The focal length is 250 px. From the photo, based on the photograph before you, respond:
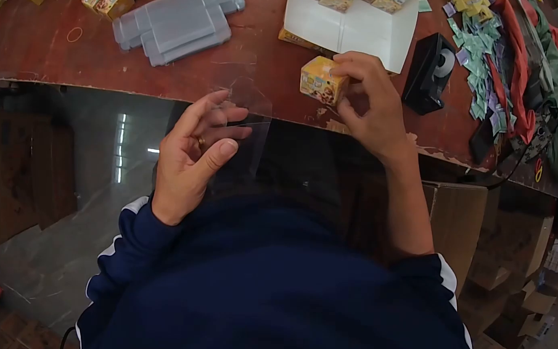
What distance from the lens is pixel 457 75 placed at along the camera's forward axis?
1.402 ft

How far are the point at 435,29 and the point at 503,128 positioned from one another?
335 mm

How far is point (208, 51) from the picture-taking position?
321 millimetres

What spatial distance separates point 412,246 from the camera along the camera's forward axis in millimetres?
312

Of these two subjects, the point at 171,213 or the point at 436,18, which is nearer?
the point at 171,213

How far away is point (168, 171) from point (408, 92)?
15.79 inches

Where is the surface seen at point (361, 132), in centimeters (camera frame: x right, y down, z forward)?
(10.1, -5.0, 28.7)

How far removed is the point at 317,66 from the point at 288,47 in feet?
0.334

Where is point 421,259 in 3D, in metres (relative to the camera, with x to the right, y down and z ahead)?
(0.206, 0.128, 0.302)

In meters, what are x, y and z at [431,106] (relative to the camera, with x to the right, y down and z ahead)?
(0.265, -0.113, 0.358)

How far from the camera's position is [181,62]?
31.4 cm

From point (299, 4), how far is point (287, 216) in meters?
0.347

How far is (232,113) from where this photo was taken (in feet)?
0.909

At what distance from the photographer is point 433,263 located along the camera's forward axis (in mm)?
300

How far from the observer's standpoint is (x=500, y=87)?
421 millimetres

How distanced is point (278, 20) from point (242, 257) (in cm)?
34.1

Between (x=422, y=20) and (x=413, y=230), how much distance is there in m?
0.440

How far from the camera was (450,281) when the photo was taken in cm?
27.9

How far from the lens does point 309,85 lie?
0.277 metres
